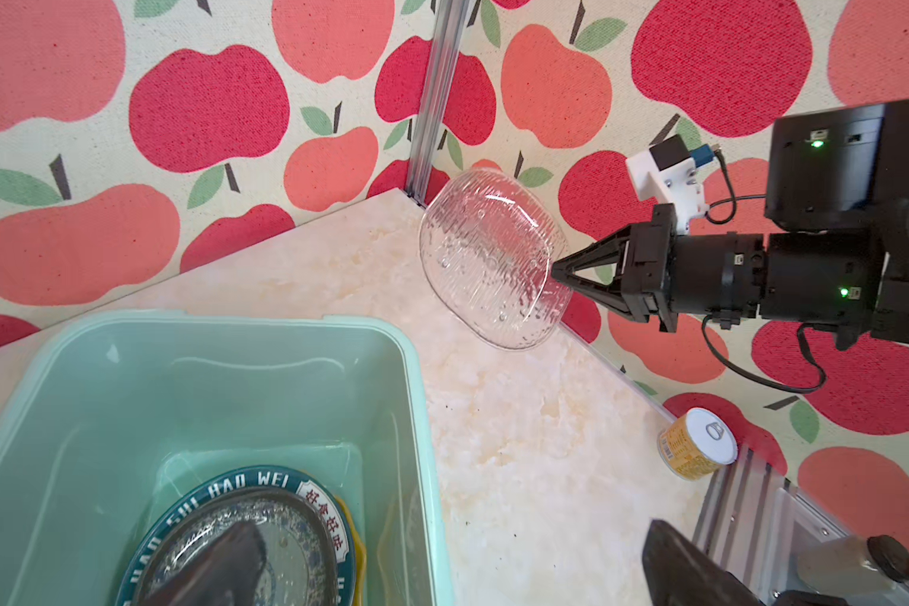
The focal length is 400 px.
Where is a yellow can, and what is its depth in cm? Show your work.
Pixel: (697, 444)
Edge pixels: (670, 468), (725, 424)
Size in pixels = √((725 − 670)² + (468 − 424)²) = 70 px
True size ≈ 9.7 cm
Distance = focal length × true size / size in pixels = 400 × 9.7 / 70 = 55.4 cm
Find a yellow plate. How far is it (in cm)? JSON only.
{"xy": [362, 554], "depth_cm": 37.9}
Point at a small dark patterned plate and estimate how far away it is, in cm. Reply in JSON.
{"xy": [291, 554], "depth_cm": 36.0}
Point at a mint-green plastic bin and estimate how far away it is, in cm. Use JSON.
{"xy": [75, 394], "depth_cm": 27.3}
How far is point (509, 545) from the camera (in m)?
0.446
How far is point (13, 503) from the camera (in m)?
0.227
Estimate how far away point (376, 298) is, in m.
0.613
